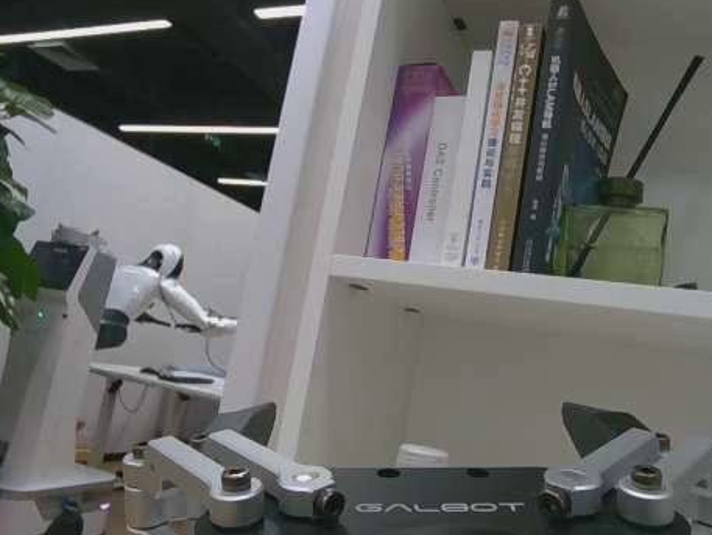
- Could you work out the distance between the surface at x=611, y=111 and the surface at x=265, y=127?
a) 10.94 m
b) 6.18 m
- b
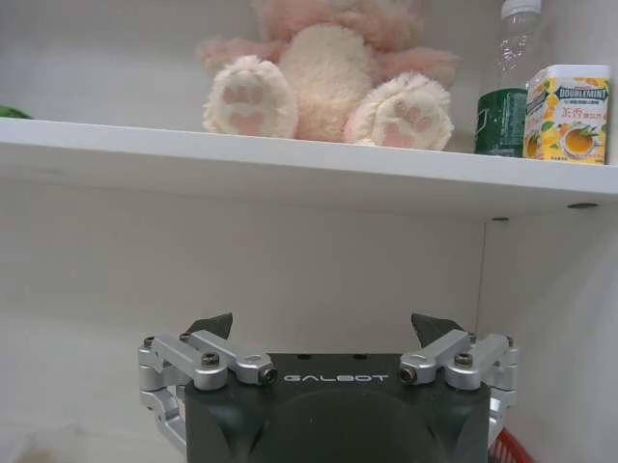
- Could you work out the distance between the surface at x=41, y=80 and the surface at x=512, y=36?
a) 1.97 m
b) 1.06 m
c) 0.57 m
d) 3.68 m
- c
